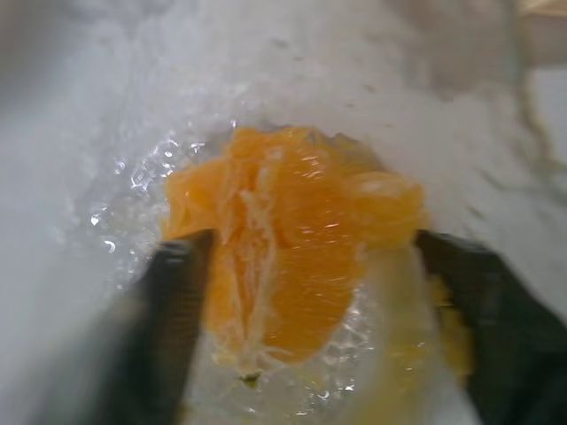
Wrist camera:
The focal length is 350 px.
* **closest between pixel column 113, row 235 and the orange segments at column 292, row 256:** The orange segments at column 292, row 256
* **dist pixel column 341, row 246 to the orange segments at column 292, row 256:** 14 mm
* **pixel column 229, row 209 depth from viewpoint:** 107 mm
